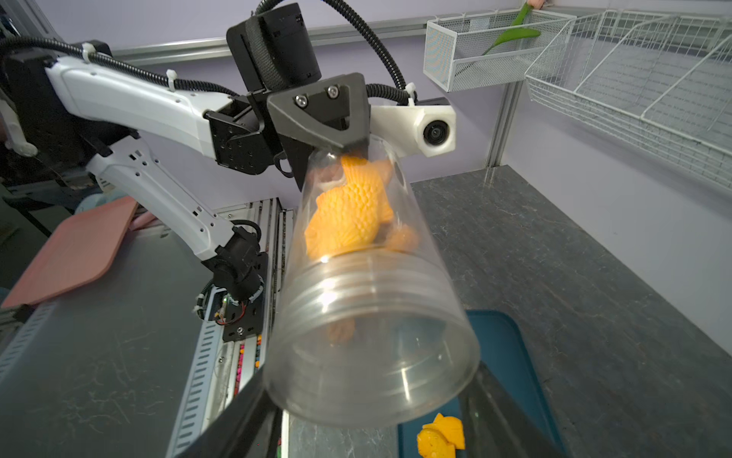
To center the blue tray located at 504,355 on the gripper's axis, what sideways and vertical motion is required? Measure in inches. Move 8.9 inches to the right and 11.4 inches down.
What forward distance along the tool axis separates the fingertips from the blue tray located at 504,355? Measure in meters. Around 0.231 meters forward.
